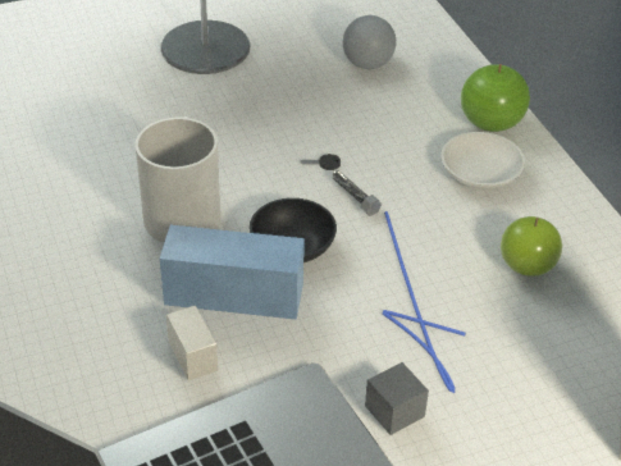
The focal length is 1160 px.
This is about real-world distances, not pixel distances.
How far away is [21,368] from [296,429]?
10.57 inches

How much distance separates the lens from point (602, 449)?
1.02 m

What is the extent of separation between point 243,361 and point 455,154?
376 millimetres

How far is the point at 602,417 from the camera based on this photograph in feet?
3.43

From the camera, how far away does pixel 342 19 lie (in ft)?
4.96

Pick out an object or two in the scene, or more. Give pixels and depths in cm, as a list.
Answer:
- key [324, 161]: 129.4 cm
- block [192, 342]: 104.8 cm

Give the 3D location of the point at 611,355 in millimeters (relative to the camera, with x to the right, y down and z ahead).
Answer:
(285, 116, 1099)

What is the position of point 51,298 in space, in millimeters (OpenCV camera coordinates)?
(-256, 65, 1137)

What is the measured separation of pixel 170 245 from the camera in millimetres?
1104

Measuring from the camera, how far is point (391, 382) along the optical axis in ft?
3.34

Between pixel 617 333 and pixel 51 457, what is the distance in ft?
1.81

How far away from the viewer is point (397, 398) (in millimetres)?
1006

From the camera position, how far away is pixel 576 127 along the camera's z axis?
101.23 inches

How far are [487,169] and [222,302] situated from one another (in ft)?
1.17

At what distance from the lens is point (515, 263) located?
114.8 centimetres
